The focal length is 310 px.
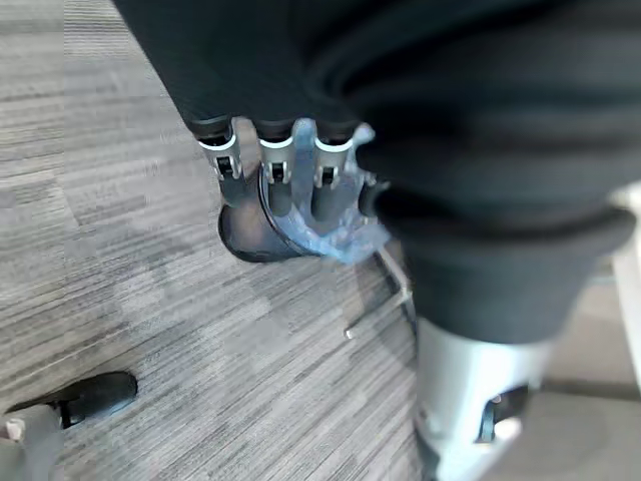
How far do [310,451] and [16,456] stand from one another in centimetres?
53.2

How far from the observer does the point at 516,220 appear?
0.061 metres

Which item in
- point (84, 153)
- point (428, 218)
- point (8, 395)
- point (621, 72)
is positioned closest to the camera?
point (621, 72)

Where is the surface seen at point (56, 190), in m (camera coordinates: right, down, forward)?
(-0.453, -0.114, 0.526)

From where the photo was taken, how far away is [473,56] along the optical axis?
4.8cm

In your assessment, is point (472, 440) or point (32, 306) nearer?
point (472, 440)

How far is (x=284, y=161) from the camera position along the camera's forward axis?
15.5cm

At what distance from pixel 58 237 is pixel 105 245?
0.214 ft

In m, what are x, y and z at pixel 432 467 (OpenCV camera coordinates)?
(0.042, 0.085, 0.128)

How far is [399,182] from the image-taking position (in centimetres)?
7.2

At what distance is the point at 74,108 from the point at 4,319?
368 millimetres

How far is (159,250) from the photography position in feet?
1.961

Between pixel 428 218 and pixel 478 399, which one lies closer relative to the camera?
pixel 428 218

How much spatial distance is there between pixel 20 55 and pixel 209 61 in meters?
0.731

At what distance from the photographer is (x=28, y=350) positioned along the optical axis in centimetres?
48.1

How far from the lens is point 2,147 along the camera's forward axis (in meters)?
0.495

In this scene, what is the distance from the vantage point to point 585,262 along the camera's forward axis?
0.211 feet

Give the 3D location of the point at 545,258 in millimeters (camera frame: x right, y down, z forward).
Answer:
(43, 0, 63)

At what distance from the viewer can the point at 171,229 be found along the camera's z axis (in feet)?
2.012

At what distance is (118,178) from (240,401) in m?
0.488

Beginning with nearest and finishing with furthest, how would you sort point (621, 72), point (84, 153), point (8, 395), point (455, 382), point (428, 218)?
1. point (621, 72)
2. point (428, 218)
3. point (455, 382)
4. point (8, 395)
5. point (84, 153)

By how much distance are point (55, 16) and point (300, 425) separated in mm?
932

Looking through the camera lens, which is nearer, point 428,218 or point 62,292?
point 428,218
